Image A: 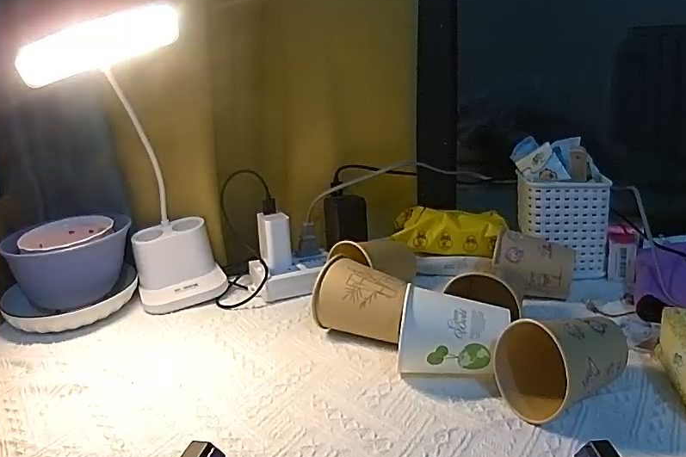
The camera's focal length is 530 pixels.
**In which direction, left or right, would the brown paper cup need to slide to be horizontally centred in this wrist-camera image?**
Left.

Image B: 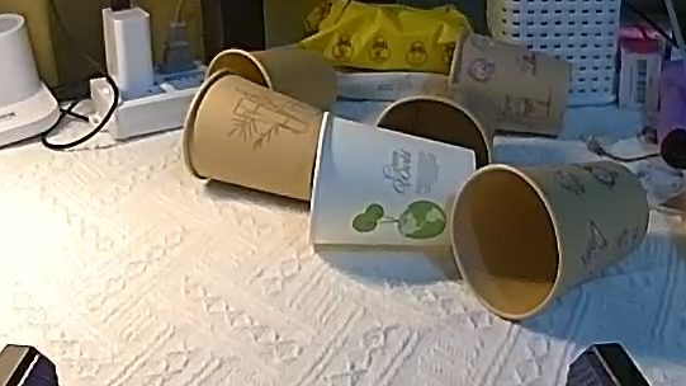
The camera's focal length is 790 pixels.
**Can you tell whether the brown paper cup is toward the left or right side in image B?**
Right.

